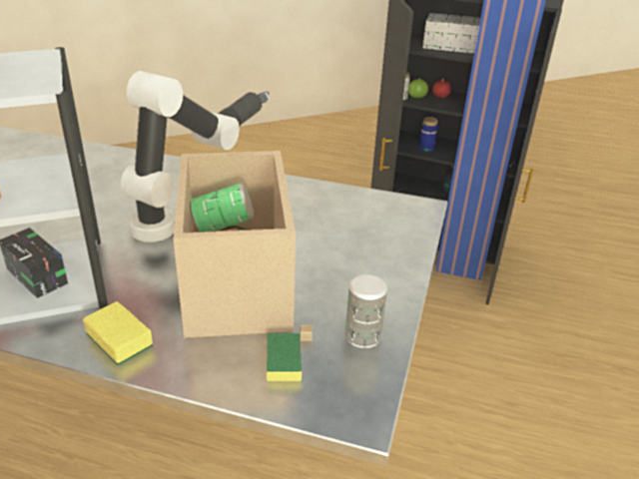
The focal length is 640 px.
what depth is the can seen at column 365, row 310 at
Approximately 110.7 cm.

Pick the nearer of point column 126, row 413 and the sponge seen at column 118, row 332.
The sponge seen at column 118, row 332.

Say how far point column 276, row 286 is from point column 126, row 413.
Approximately 115.4 cm.

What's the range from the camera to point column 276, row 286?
Approximately 112.4 cm.

